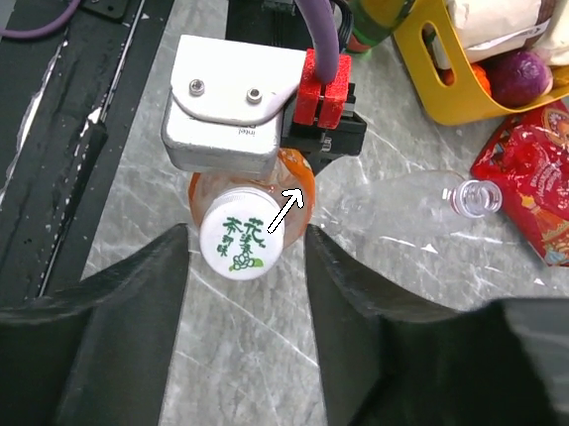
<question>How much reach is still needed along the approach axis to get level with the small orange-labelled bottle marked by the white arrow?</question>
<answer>The small orange-labelled bottle marked by the white arrow is 1 inch ahead.</answer>
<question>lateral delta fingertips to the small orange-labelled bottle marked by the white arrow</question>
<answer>1 inch to the right.</answer>
